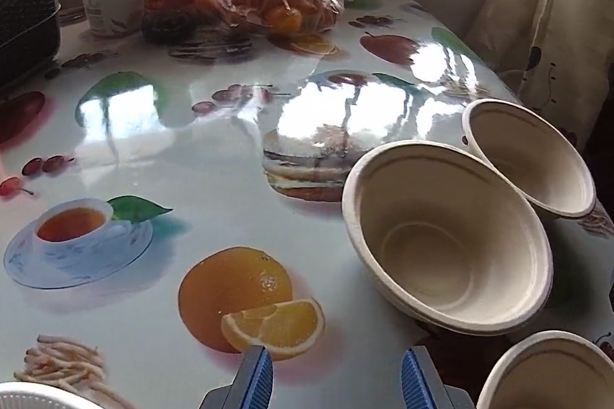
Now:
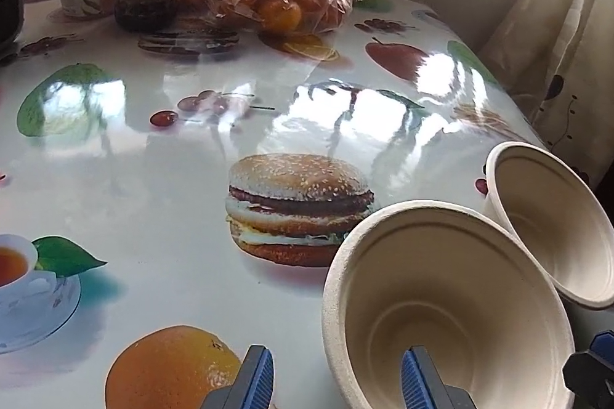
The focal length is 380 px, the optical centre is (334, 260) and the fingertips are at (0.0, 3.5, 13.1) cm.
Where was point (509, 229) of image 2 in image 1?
[484, 159]
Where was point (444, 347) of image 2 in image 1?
[444, 253]
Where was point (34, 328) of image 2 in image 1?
[115, 260]
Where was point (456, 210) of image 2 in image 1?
[437, 146]
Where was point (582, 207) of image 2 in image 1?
[554, 145]
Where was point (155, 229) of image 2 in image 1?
[208, 184]
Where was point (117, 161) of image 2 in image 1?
[168, 140]
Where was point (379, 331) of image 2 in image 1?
[390, 241]
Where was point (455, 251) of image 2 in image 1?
[442, 179]
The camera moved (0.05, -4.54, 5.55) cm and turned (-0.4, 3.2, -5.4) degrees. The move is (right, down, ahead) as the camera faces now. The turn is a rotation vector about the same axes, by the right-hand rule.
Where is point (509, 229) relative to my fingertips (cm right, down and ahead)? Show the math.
Same point in image 1: (484, 159)
Lens distortion: too large to triangulate
Depth ≈ 19.1 cm
Right of the camera ≈ 9.6 cm
Down from the camera ≈ -1.7 cm
From the fingertips = (right, down, depth) - fingertips = (9.6, -1.7, 19.1) - (0.0, 3.5, 13.1) = (9.6, -5.2, 6.0) cm
Between the fingers? no
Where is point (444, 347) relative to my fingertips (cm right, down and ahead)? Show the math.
Same point in image 1: (444, 253)
Lens distortion: small
Corrected for the turn = (444, 253) rotated by (0.4, -3.2, 5.4) degrees = (422, 260)
Parallax in y = 260 - 347 = -87 px
Pixels from centre = 260 - 260 = 0 px
Depth = (focal length · move down - pixels from centre · move ahead) / parallax = (380 · (-4.54) - 0 · 5.55) / (-87) = (-1725.2 - 0) / (-87) = -1725.2 / (-87) = 19.8 cm
Right of the camera ≈ 6.1 cm
Down from the camera ≈ 4.8 cm
From the fingertips = (right, down, depth) - fingertips = (6.1, 4.8, 19.8) - (0.0, 3.5, 13.1) = (6.1, 1.3, 6.7) cm
Between the fingers? no
